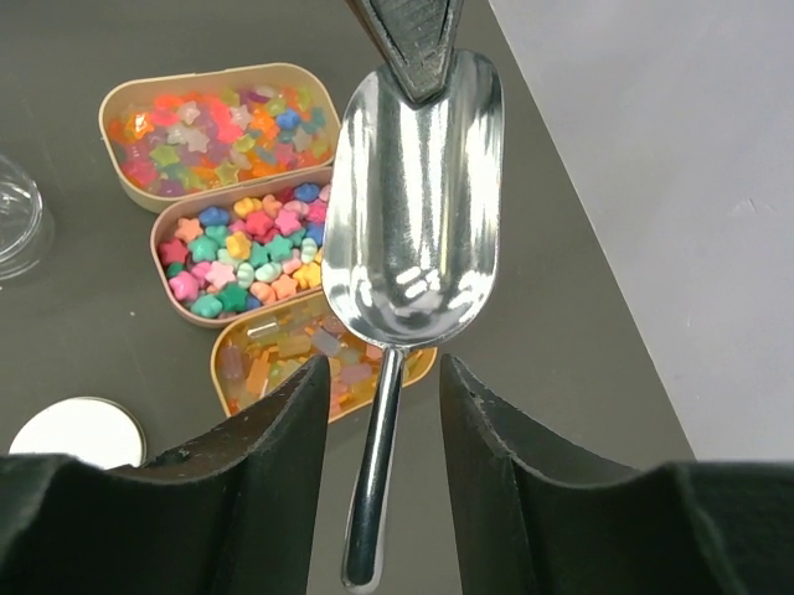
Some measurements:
For the fingers to line up with the yellow tray near <299, 316>, the hand should shift 7.9 cm to the left.
Measured along the approach axis, the fingertips are short of the shiny metal scoop by 4.1 cm.
Taken left-right from the claw, the shiny metal scoop is located 0.9 cm to the right.
The approach-axis offset between the TCP and the yellow tray near <299, 316> is 17.7 cm.
